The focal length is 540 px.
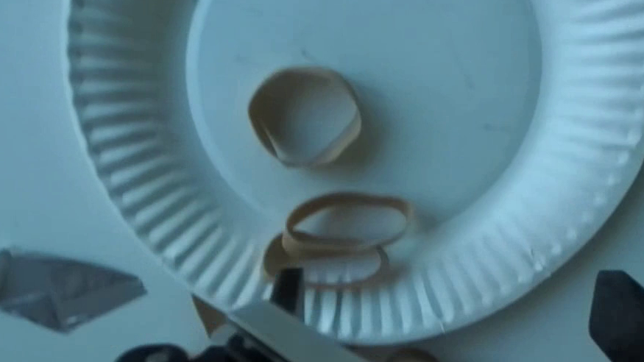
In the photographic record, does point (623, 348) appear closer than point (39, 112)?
Yes

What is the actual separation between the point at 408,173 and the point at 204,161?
8.6cm

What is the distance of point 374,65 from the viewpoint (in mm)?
217

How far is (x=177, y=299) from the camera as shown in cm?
24.5

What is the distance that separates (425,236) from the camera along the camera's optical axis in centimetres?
23.5

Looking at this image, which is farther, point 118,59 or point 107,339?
point 107,339

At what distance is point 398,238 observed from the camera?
233 mm

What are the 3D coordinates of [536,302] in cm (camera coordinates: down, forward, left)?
(5.6, 24.2, -9.9)

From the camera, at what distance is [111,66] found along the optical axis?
21.6cm

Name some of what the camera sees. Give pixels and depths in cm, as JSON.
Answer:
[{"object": "grey scrap", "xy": [56, 289], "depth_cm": 24.4}]

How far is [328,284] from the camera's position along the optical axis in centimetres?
24.1

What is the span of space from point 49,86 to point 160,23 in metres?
0.051

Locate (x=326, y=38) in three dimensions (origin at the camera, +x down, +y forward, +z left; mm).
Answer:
(-56, 216, -2)

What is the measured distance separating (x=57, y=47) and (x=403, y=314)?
0.181 metres

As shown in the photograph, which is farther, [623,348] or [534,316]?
[534,316]

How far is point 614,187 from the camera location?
0.226m

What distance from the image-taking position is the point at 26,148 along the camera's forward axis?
22.8cm
